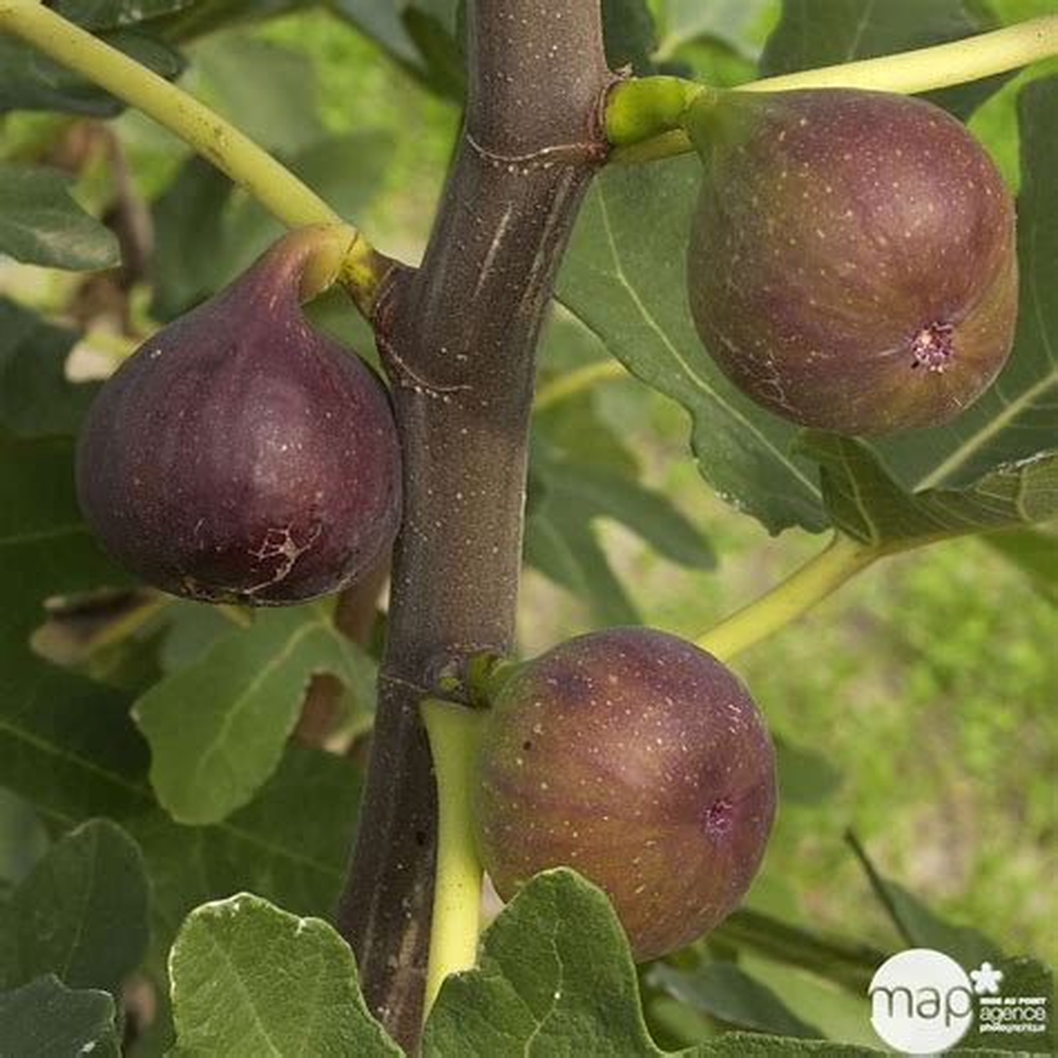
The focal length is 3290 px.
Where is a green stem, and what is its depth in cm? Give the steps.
Location: (454, 842)
Edge pixels: (427, 1014), (454, 706)
Size in pixels = sqrt((454 - 427)**2 + (1014 - 706)**2) = 309 px
Actual size ~ 4.5 cm
Distance from the camera = focal length * actual size / size in pixels = 3290 * 4.5 / 309 = 47.9 cm
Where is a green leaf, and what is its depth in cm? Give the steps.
Location: (666, 338)
Edge pixels: (594, 181), (782, 525)
Size in pixels = sqrt((782 - 594)**2 + (525 - 181)**2) = 392 px
Actual size ~ 7.0 cm
Distance from the camera = focal length * actual size / size in pixels = 3290 * 7.0 / 392 = 58.8 cm
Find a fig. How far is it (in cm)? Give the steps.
Location: (244, 447)
Edge pixels: (199, 599), (306, 228)
Size in pixels = sqrt((306 - 199)**2 + (599 - 228)**2) = 386 px
Actual size ~ 5.5 cm
Distance from the camera = focal length * actual size / size in pixels = 3290 * 5.5 / 386 = 46.9 cm
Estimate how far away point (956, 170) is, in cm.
44.1
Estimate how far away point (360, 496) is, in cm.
47.4
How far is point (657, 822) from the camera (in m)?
0.462
